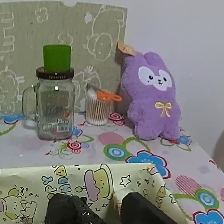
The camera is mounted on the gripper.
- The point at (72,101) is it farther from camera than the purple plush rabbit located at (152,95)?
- No
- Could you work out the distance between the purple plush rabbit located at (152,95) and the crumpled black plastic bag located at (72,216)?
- Around 36.7 cm
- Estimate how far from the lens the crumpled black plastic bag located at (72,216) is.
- Around 18.4 cm
